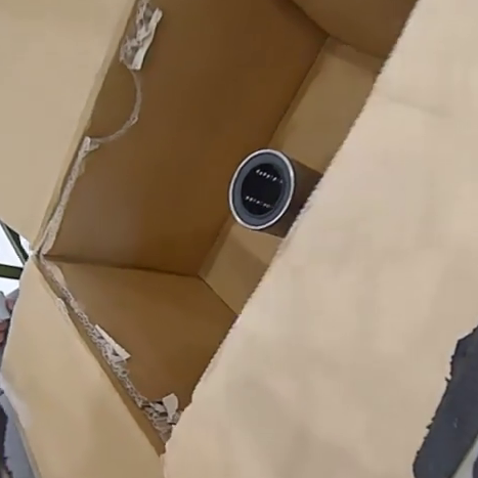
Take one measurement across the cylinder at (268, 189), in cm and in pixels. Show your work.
Real span ≈ 5.1 cm
Edges: (247, 228), (288, 156)
Span in the image = √((288 − 247)² + (228 − 156)²) = 83 px
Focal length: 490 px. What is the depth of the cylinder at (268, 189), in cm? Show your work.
Depth = focal length × real span / span in the image = 490 × 5.1 / 83 = 30.1 cm
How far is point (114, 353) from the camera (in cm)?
27.7
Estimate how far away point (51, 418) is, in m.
0.31
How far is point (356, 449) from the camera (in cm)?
16.6
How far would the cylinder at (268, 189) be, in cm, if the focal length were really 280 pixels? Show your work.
Depth = focal length × real span / span in the image = 280 × 5.1 / 83 = 17.2 cm
